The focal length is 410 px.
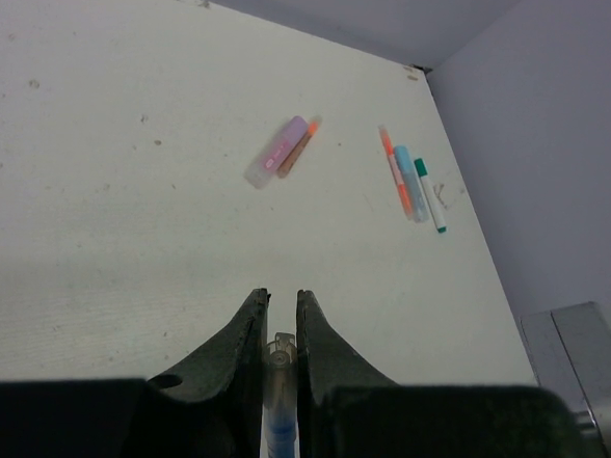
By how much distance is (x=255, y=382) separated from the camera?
96 millimetres

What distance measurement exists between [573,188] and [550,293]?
0.173 meters

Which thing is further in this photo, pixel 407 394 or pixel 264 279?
pixel 264 279

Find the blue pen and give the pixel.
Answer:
[279, 396]

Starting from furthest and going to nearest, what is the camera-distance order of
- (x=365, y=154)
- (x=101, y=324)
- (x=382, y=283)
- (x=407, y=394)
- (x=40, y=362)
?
(x=365, y=154)
(x=382, y=283)
(x=101, y=324)
(x=40, y=362)
(x=407, y=394)

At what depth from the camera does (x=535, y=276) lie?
670 mm

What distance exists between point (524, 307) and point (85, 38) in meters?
0.730

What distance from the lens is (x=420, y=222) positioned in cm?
59.1

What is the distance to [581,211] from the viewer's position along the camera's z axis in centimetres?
61.6

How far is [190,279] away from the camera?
362 millimetres

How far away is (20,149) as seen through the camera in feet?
1.051

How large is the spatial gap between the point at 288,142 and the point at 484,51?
48.8cm

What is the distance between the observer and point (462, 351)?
545 mm

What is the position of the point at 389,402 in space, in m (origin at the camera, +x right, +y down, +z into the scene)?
(0.007, 0.014, 0.033)

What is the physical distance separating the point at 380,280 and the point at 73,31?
0.417 m

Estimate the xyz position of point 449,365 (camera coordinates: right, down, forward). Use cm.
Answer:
(18.7, 17.7, 52.0)

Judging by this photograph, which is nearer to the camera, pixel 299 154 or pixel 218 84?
pixel 218 84

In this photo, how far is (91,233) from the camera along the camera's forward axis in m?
0.329
